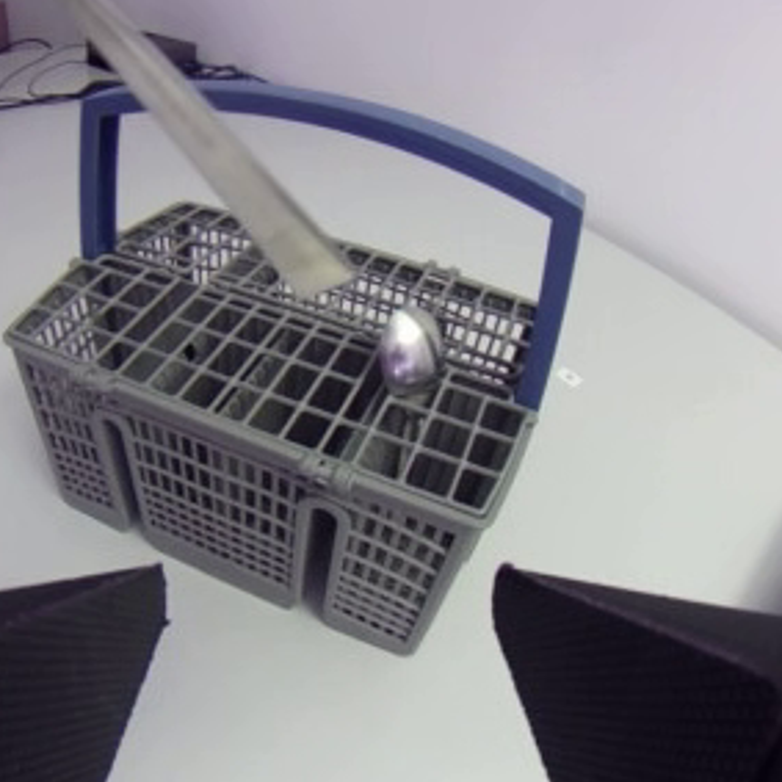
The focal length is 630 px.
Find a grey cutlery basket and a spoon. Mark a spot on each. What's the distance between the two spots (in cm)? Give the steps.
Grey cutlery basket: at (225, 426), depth ≈ 21.8 cm
Spoon: at (413, 349), depth ≈ 23.3 cm
Offset in the image plane ≈ 7.3 cm
Depth offset = 23.3 - 21.8 = 1.5 cm
Straight-line distance = √(offset in the image plane² + depth offset²) = √(7.3² + 1.5²) = 7.5 cm
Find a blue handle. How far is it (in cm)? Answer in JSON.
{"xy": [368, 125], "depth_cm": 19.5}
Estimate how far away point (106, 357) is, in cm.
24.2
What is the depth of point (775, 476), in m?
0.400
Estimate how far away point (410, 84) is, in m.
0.756
